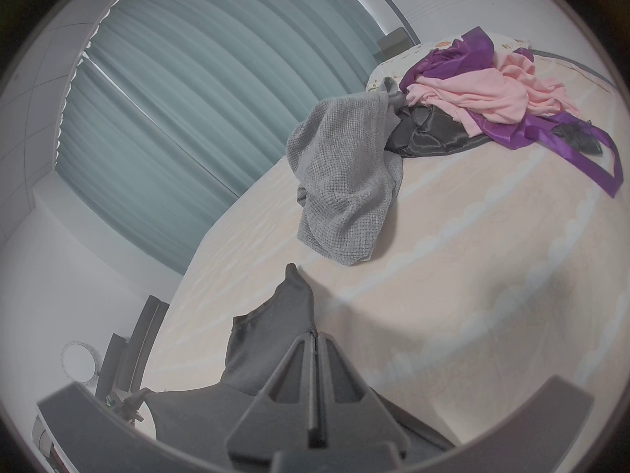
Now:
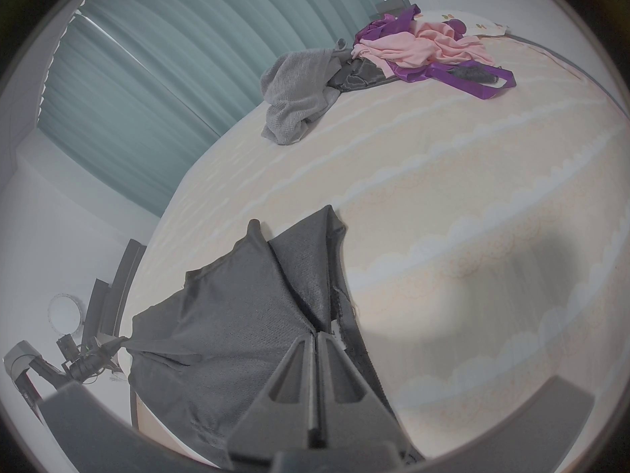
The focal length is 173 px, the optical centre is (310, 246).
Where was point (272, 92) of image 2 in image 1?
[316, 173]
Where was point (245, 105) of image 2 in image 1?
[262, 163]
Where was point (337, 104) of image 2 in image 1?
[411, 184]
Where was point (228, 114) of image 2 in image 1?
[244, 172]
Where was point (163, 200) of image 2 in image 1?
[183, 257]
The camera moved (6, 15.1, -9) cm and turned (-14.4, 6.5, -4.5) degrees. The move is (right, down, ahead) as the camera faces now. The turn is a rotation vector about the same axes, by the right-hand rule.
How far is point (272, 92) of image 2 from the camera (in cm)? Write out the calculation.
Same point in image 1: (316, 173)
Lens distortion: too large to triangulate
Depth: about 23.4 cm
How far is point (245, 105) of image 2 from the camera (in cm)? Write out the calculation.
Same point in image 1: (262, 163)
Lens distortion: too large to triangulate
Depth: about 112.7 cm
